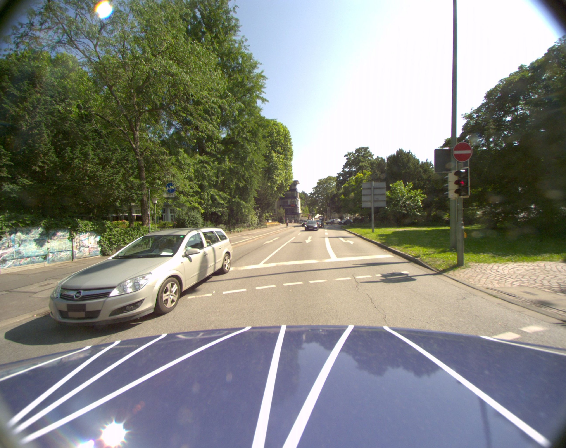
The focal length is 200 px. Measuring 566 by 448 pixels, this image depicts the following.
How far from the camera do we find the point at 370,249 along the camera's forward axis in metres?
11.4

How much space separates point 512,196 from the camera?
11.1 meters

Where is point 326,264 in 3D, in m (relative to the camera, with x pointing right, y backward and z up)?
(1.67, -7.87, -1.51)

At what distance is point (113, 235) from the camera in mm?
9639

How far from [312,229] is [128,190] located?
20.9m

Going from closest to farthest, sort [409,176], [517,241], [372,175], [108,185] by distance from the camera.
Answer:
[108,185], [517,241], [409,176], [372,175]

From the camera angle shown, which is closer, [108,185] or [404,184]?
[108,185]

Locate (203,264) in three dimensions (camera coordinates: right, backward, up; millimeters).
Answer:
(-1963, -4845, -938)

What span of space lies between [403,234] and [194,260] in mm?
18168

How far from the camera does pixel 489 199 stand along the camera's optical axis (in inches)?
483

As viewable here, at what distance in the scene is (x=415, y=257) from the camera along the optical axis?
8349 millimetres

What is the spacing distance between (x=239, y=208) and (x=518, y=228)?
26191mm

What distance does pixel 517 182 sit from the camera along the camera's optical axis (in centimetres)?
1131

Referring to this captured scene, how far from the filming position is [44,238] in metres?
7.20

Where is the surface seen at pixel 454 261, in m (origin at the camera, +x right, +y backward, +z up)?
(6.20, -7.23, -1.26)

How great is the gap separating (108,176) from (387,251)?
13163 mm

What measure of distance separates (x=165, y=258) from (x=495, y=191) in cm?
1704

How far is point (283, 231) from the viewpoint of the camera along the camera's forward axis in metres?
28.1

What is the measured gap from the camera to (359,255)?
31.9ft

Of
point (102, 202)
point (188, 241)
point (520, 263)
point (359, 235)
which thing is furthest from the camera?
point (359, 235)

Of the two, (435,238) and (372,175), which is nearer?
(435,238)

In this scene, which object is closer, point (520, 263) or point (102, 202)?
point (520, 263)

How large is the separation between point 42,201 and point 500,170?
876 inches
